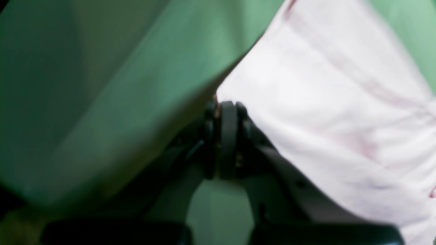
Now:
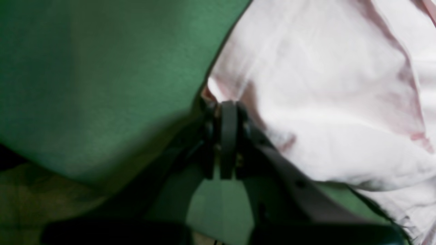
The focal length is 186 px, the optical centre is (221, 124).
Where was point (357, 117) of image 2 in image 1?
[304, 167]
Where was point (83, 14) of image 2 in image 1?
[104, 123]
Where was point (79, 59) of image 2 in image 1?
[100, 150]
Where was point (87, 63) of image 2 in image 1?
[105, 152]
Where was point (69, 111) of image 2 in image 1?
[92, 184]
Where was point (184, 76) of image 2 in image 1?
hidden
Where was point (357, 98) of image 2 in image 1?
[302, 154]
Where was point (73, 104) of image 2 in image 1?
[95, 179]
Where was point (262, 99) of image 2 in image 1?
hidden
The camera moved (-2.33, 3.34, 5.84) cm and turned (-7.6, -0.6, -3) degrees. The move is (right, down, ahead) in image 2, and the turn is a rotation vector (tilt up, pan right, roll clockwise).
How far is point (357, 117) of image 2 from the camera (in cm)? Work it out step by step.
Match in image 1: (304, 167)
Lens distortion: small
Without the rotation = (304, 167) rotated by (7.6, 0.6, 3) degrees = (303, 146)
Parallax in x = 303 - 357 = -54 px
Pixels from centre = 303 - 221 = 82 px
Depth = (focal length * move right - pixels from centre * move ahead) / parallax = (186 * (-2.33) - 82 * 5.84) / (-54) = (-433.38 - 478.88) / (-54) = -912.26 / (-54) = 16.9 cm
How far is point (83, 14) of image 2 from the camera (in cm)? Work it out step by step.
Match in image 1: (104, 123)
Lens distortion: small
Without the rotation = (104, 123) rotated by (7.6, 0.6, 3) degrees = (106, 92)
Parallax in y = 92 - 14 = 78 px
Pixels from centre = 92 - 124 = -32 px
Depth = (focal length * move down - pixels from centre * move ahead) / parallax = (186 * 3.34 - (-32) * 5.84) / 78 = (621.24 - (-186.88)) / 78 = 808.12 / 78 = 10.4 cm
